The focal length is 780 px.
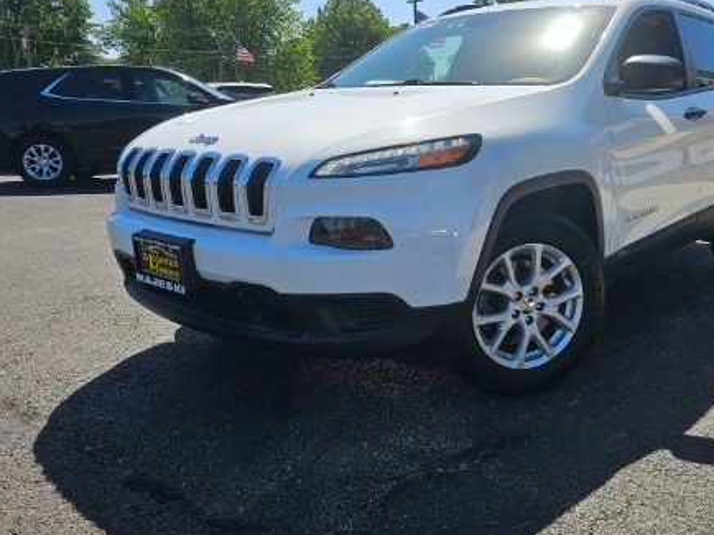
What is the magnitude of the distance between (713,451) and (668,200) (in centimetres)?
177

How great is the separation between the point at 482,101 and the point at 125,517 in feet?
6.64

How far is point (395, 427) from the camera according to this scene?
3.07 metres

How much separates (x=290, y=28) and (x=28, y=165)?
72.4m

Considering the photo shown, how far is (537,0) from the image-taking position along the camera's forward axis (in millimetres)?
4283

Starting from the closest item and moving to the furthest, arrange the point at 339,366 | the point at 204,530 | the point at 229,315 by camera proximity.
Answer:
the point at 204,530
the point at 229,315
the point at 339,366

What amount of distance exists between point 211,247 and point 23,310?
243 cm

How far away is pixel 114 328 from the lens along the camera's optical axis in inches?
176

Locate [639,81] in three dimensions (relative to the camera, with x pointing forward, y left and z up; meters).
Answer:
(3.53, -1.31, 0.87)

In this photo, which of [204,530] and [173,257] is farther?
[173,257]

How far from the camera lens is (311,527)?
2.41 m

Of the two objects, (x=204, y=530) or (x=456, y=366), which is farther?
(x=456, y=366)

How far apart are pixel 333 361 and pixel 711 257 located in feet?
12.1

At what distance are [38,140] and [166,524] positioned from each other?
10031 mm

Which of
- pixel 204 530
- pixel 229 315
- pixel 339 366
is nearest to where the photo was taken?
pixel 204 530

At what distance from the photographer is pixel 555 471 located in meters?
2.66

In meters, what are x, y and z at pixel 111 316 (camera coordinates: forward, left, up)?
(4.70, 1.44, -0.29)

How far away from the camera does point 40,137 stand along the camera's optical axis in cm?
1134

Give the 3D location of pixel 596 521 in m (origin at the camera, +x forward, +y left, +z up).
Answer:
(2.36, -0.74, -0.78)

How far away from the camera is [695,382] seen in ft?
11.2

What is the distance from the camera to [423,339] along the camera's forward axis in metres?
2.87

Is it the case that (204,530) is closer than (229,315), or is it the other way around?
(204,530)

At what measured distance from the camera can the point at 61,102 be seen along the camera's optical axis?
11181 millimetres
